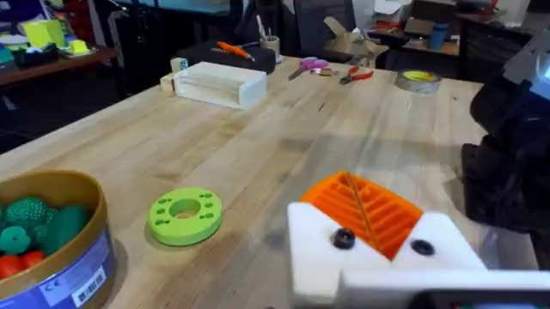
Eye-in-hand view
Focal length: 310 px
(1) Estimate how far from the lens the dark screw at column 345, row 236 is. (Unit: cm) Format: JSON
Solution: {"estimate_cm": 11}
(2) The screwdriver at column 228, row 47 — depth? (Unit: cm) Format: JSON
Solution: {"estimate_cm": 85}
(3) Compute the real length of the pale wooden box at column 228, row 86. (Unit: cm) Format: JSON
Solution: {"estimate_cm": 21}
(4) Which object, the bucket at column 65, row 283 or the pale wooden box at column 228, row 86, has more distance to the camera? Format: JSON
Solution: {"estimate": "pale wooden box"}
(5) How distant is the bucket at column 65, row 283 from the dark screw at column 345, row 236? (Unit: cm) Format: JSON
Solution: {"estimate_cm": 24}
